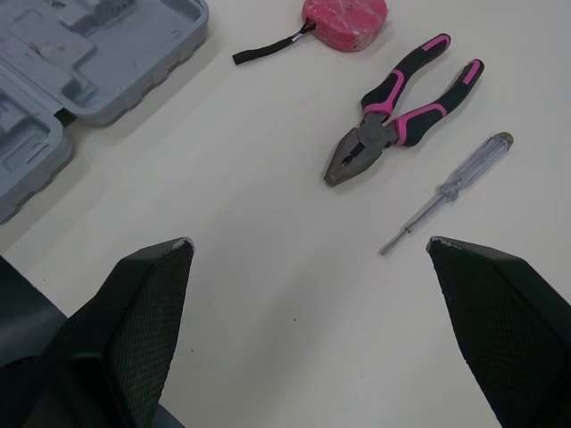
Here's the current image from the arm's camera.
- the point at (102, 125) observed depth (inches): 9.1
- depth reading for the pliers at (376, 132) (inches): 9.0
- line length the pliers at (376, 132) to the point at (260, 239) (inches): 4.1
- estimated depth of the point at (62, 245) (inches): 8.2
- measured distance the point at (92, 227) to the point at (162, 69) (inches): 4.5
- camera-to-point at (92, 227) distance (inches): 8.4
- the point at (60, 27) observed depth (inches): 9.3
